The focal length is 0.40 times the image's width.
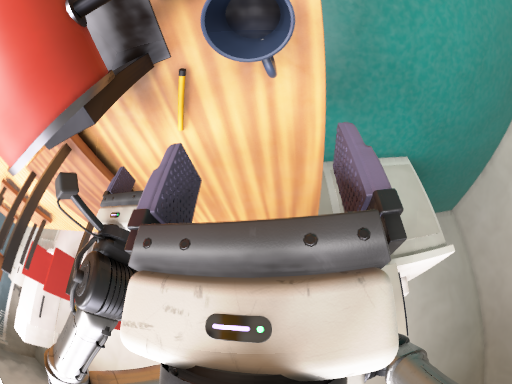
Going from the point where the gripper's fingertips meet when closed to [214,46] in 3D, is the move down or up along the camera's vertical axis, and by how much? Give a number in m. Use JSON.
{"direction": "up", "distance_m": 0.120}

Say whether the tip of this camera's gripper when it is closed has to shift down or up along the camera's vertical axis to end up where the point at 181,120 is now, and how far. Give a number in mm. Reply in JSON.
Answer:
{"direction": "up", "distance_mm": 113}

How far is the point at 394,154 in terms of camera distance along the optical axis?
138.4 cm

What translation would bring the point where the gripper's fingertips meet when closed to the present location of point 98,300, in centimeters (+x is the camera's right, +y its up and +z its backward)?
(-15.9, -13.2, -1.3)

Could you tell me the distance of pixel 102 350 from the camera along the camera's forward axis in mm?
1711

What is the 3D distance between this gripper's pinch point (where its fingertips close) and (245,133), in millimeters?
289

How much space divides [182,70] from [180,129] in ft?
0.414

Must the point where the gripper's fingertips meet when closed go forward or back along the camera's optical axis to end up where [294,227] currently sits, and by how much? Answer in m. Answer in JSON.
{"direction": "back", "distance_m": 0.063}

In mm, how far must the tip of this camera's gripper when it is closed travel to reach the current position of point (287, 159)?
336

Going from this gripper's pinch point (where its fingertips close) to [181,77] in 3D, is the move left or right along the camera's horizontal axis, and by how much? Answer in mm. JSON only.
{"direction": "left", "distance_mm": 127}

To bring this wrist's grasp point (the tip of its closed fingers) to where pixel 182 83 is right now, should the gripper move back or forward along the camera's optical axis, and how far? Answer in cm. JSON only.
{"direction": "forward", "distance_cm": 17.2}

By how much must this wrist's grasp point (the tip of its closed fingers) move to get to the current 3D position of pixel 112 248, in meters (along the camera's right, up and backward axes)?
(-0.164, -0.088, -0.057)

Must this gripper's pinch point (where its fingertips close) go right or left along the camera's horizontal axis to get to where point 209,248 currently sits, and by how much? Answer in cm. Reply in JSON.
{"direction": "left", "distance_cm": 1.9}

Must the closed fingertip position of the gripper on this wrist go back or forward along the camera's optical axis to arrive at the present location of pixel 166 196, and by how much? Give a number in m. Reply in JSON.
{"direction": "back", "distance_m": 0.026}

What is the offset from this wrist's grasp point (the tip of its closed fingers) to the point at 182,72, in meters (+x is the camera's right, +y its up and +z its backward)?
(-0.123, 0.171, -0.155)

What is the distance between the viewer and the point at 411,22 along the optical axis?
60.3 centimetres

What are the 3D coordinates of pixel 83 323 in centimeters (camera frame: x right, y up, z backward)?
(-19.6, -14.9, -14.0)

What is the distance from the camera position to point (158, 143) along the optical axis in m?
0.423
